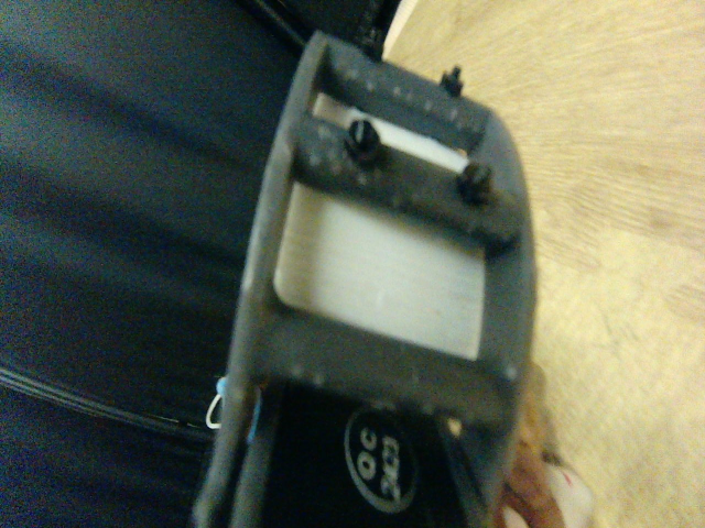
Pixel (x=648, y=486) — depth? 8.7 cm
